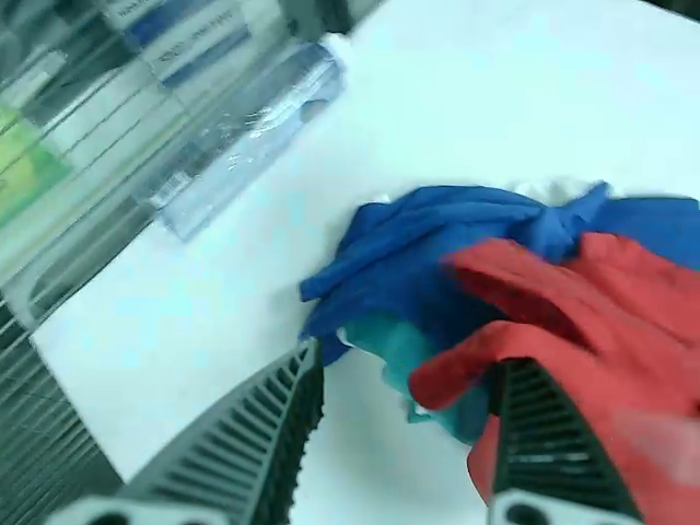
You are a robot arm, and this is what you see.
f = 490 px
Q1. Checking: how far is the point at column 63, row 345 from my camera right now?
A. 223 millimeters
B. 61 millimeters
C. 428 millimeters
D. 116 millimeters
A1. C

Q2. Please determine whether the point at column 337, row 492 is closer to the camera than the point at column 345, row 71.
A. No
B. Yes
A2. B

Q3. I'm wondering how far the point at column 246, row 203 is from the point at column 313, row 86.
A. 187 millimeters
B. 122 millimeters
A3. B

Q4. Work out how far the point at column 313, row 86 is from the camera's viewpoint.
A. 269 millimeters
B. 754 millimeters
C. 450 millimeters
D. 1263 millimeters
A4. C

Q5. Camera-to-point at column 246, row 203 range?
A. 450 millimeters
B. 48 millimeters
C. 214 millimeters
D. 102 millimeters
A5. A

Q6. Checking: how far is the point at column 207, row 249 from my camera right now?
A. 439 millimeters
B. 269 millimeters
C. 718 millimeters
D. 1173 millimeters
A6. A

